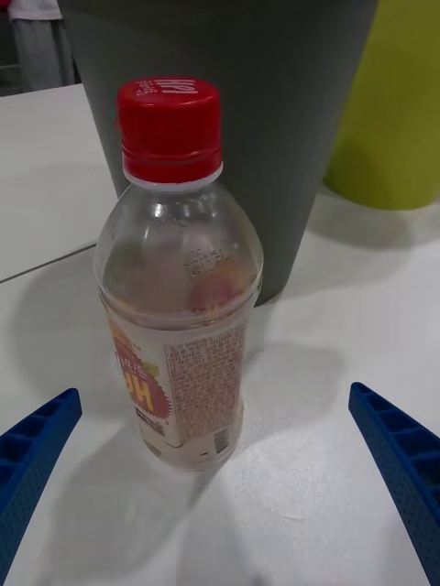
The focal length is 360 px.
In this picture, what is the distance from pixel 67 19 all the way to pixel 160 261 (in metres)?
0.173

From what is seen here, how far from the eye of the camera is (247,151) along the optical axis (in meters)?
0.208

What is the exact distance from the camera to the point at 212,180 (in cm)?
11.6

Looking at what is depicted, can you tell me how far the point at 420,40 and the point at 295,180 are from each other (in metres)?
0.220

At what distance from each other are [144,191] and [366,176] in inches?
15.34

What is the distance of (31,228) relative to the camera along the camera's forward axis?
410 mm

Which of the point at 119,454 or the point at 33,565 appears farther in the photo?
the point at 119,454

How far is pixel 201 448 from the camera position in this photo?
20.5cm

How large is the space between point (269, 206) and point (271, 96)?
0.235ft

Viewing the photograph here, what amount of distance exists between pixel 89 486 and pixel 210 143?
0.213 metres

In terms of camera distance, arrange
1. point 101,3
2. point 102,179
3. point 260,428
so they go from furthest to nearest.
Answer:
1. point 102,179
2. point 260,428
3. point 101,3

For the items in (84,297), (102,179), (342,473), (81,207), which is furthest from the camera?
(102,179)

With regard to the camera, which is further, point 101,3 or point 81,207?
point 81,207

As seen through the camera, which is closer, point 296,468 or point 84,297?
point 296,468

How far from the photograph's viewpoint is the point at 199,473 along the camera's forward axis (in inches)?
8.89

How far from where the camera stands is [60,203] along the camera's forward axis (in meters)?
0.450

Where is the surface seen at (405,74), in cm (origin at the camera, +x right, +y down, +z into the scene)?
(18.1, -21.4, 34.6)

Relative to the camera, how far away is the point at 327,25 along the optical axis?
0.171m

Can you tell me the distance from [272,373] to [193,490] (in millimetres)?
102

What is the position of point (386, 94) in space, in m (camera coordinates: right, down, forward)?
(0.171, -0.204, 0.364)

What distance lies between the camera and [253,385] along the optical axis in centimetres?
27.1

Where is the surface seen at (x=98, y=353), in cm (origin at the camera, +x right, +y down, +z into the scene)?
(-9.7, 4.8, 29.0)

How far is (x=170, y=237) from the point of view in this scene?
117 mm
